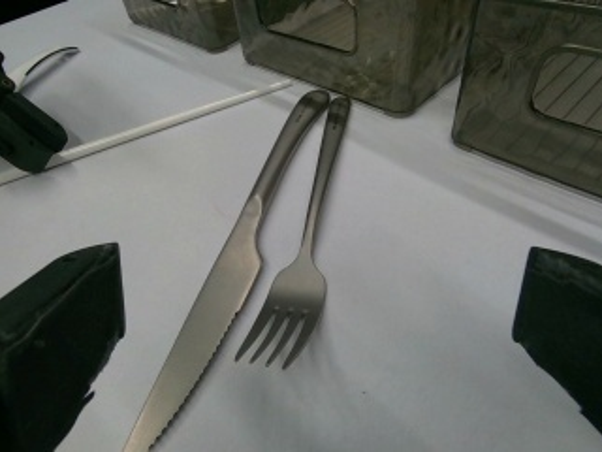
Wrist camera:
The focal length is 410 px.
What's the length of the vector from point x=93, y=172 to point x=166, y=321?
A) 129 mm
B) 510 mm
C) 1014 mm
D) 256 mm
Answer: A
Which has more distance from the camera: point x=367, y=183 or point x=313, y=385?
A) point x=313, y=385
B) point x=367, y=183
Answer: B
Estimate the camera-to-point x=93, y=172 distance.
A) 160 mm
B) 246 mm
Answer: B
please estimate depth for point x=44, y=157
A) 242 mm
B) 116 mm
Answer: A
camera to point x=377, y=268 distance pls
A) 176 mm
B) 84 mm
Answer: A
